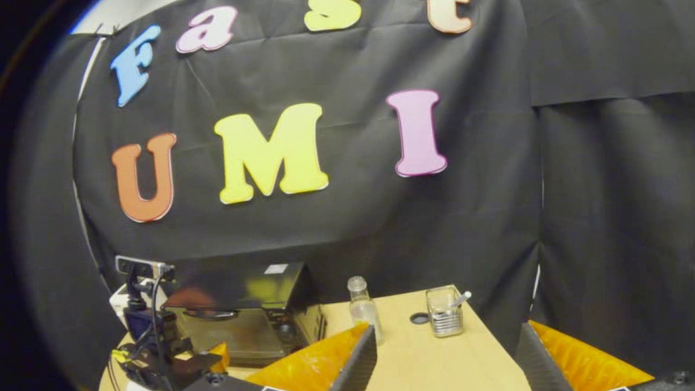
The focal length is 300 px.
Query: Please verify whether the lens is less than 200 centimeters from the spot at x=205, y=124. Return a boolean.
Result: True
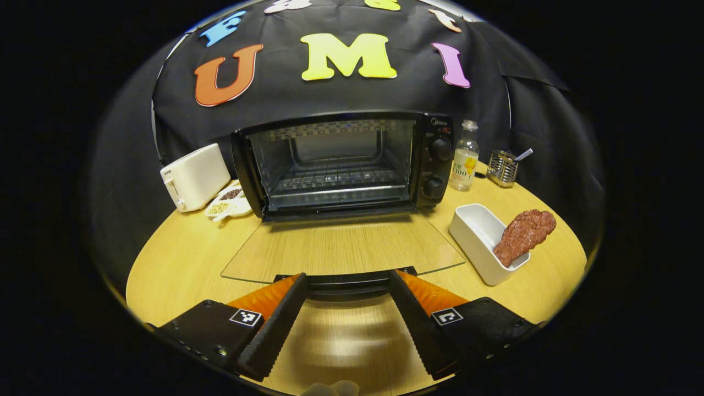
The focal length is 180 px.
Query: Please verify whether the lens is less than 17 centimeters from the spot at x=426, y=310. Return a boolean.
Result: True
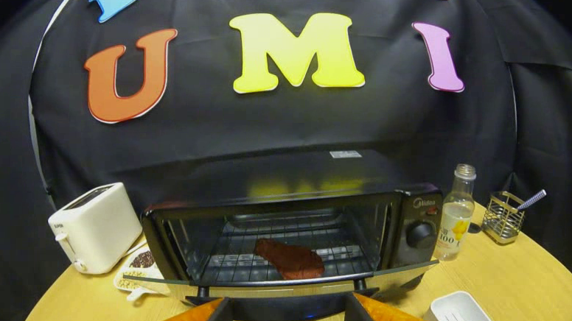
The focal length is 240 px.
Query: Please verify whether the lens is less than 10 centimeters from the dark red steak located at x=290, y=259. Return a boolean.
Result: False
